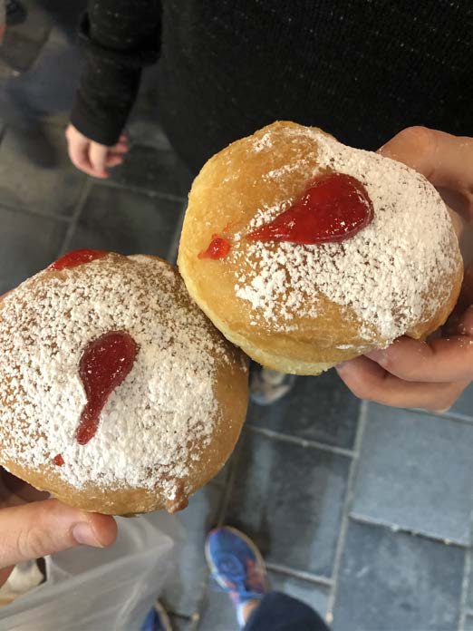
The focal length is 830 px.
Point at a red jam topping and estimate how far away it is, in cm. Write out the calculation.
Position in the image: (322, 213)
Opposite edges: (252, 240), (367, 195)
Span in the image = √((367 − 252)² + (240 − 195)²) = 123 px
Real span ≈ 4.2 cm
Depth = focal length × real span / span in the image = 830 × 4.2 / 123 = 28.3 cm
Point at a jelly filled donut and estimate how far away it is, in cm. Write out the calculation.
Position in the image: (317, 250)
Opposite edges: (187, 220), (458, 283)
Span in the image = √((458 − 187)² + (283 − 220)²) = 278 px
Real span ≈ 9.5 cm
Depth = focal length × real span / span in the image = 830 × 9.5 / 278 = 28.4 cm
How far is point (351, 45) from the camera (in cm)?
33.8
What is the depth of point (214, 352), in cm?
30.6
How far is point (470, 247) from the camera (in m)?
0.34
